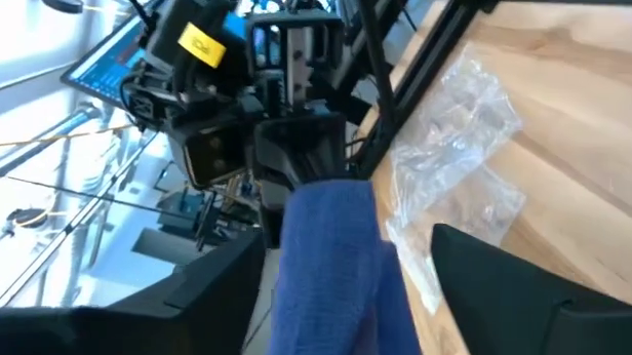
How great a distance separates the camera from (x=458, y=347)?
315mm

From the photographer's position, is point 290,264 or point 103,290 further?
point 103,290

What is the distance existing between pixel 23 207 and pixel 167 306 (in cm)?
452.3

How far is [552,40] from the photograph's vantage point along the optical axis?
1.115 ft

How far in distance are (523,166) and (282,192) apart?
0.244 metres

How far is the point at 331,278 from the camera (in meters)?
0.138

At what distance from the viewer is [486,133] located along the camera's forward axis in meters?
0.380

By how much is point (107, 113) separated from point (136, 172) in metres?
0.852

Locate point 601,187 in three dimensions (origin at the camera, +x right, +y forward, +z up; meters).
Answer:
(0.221, 0.249, -0.007)

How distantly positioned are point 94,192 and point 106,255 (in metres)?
0.835

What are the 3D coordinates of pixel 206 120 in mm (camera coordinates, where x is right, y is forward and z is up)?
(-75, 231, 39)

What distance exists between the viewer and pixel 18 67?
309.3 centimetres

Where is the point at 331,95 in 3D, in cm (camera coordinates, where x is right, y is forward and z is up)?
(4.7, 96.6, 23.6)

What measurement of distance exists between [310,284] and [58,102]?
178.61 inches

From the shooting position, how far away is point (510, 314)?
70mm

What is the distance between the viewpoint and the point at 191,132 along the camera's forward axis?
0.722 feet

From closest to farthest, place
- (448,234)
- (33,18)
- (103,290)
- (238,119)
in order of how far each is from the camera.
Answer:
(448,234)
(238,119)
(33,18)
(103,290)

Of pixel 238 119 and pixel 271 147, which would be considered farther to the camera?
pixel 238 119

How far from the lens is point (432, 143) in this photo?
47.6cm

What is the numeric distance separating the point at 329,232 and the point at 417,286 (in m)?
0.291

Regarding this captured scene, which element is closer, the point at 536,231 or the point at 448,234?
the point at 448,234

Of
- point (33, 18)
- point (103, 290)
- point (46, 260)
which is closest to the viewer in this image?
point (33, 18)

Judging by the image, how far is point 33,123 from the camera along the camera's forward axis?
3379 mm
